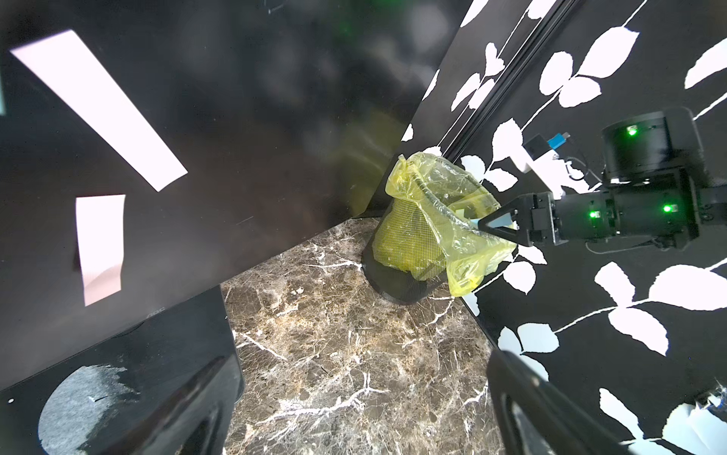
Lining my fingers up with the thin pale sticky note located at x=56, y=57 takes a sideways move of 11 centimeters left.
Seen from the wrist camera, the yellow-green bag located at x=428, y=240 is offset from the fingertips by 13 centimeters right.
Ignoring sideways offset, the thin pale sticky note located at x=56, y=57 is ahead of the fingertips along the gripper's pointing direction by 5 centimeters.
